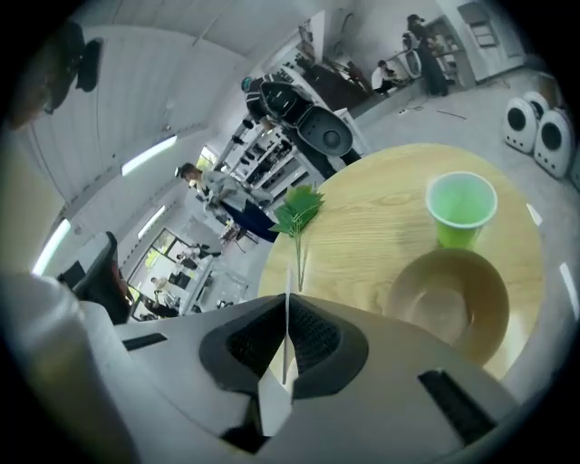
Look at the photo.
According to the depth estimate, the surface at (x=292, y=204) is 14.8 inches from the camera.
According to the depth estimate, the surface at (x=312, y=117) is 34.4 inches from the camera.
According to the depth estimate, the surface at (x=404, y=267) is 5.7 inches from the camera.
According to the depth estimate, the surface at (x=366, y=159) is 14.0 inches from the camera.
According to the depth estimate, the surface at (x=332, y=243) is 10.9 inches from the camera.
